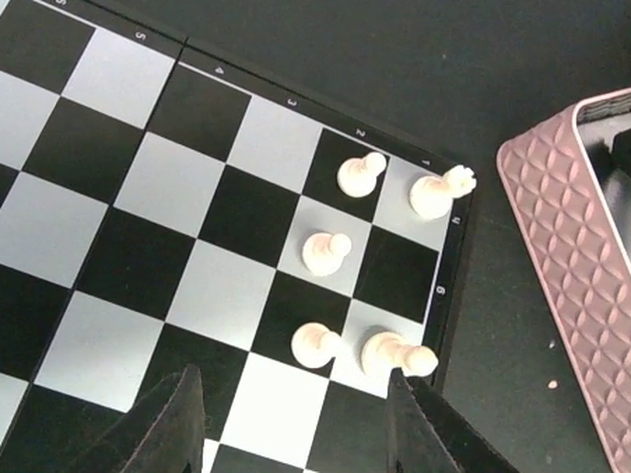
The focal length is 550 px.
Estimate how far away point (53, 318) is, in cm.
17.9
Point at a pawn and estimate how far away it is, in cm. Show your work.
Location: (357, 175)
Endpoints: (343, 163), (377, 181)
Apparent size = √((377 - 343)² + (181 - 163)²) = 38 px
Actual size ≈ 1.5 cm
Depth = focal length × actual size / apparent size = 550 × 1.5 / 38 = 21.7 cm
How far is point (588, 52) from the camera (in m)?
0.306
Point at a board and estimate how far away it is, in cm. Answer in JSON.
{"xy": [84, 203], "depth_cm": 19.1}
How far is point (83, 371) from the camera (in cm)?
17.8
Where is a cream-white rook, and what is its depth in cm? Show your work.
Location: (433, 193)
Endpoints: (429, 175), (453, 201)
Apparent size = √((453 - 429)² + (201 - 175)²) = 35 px
Actual size ≈ 1.4 cm
Depth = focal length × actual size / apparent size = 550 × 1.4 / 35 = 22.0 cm
